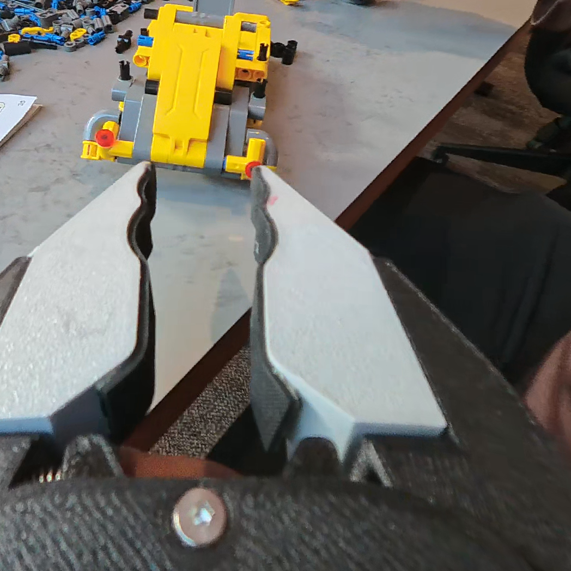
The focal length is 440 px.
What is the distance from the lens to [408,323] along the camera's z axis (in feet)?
0.284

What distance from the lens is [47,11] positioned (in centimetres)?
26.3

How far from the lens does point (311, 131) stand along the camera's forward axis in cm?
24.6

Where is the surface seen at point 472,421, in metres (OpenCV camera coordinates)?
(0.026, 0.018, 0.074)

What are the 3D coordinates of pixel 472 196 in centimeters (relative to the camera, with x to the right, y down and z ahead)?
(14.8, -7.8, 38.6)

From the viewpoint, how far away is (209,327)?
0.161 metres

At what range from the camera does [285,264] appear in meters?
0.094

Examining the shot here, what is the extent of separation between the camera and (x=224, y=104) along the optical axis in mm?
196

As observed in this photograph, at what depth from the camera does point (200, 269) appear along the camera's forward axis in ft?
0.573

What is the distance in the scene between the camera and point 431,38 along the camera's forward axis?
35.2cm

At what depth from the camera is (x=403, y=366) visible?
79 millimetres

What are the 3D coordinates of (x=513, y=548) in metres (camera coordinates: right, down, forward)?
(0.025, 0.029, 0.062)
